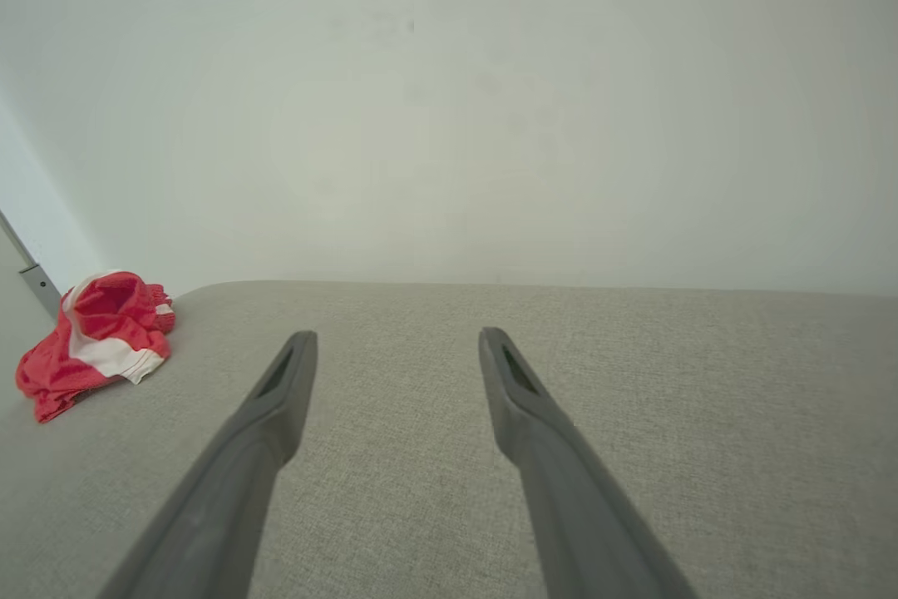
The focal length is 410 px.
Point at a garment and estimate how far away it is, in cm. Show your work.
Location: (94, 341)
Endpoints: (15, 372), (171, 306)
Apparent span = √((171 - 15)² + (372 - 306)²) = 169 px
Physical span ≈ 17.4 cm
Distance from the camera = focal length × physical span / apparent span = 410 × 17.4 / 169 = 42.2 cm
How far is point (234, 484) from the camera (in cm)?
6.7
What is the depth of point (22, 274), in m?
0.885
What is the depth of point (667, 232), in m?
0.440
